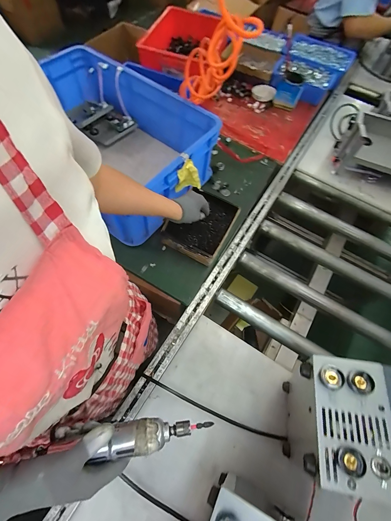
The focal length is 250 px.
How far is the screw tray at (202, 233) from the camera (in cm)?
74.1
